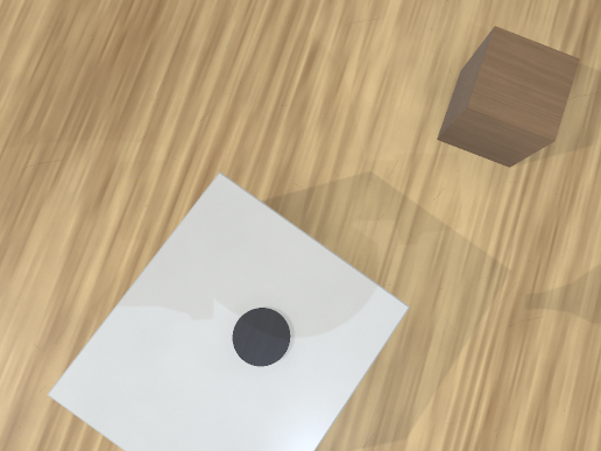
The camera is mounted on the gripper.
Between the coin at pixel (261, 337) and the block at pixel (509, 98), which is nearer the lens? The coin
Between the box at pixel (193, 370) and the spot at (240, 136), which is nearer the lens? The box at pixel (193, 370)
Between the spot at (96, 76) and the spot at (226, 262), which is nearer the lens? The spot at (226, 262)
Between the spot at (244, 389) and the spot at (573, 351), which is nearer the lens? The spot at (244, 389)
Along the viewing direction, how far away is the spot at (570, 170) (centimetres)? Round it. 31 cm
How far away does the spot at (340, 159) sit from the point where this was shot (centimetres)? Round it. 31 cm
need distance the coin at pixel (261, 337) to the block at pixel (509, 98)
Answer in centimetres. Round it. 19 cm
